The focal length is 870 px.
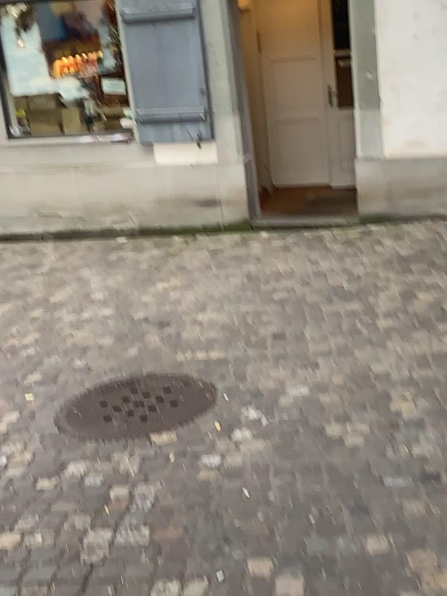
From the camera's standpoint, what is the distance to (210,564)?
2.66 m

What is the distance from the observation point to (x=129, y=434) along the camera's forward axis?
3.66 meters

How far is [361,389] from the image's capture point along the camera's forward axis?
3761mm

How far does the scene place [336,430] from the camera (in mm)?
3419

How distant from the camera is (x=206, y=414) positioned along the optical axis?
12.3ft

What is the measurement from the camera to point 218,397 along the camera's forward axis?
153 inches

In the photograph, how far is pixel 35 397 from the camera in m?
4.22
